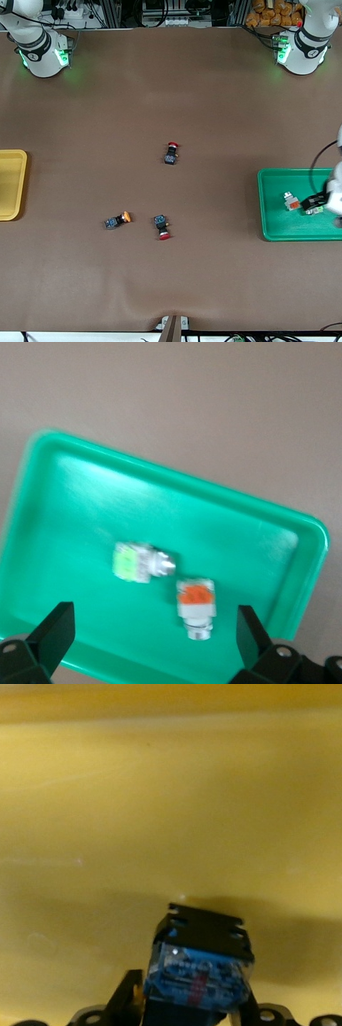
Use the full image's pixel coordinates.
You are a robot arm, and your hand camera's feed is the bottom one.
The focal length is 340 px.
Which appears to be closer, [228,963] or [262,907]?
[228,963]

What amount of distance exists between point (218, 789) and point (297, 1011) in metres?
0.117

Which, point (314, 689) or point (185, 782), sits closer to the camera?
point (314, 689)

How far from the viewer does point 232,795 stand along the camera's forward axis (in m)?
0.117

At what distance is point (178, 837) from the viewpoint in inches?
5.16

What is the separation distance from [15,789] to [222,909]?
0.095 metres

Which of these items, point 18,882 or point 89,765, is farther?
point 18,882

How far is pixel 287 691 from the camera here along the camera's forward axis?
96mm

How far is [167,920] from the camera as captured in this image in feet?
0.421

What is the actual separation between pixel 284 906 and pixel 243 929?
0.021m

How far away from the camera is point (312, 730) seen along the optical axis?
0.099m

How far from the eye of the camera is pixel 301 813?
0.113 m

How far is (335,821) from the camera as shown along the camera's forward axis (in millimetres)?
111

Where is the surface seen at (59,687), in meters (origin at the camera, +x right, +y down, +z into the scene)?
(-0.036, -0.054, 0.115)

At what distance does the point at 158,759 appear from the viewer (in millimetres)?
118

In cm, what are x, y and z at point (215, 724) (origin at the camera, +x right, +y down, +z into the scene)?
(1.4, -4.1, 10.6)

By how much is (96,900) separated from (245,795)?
84 millimetres
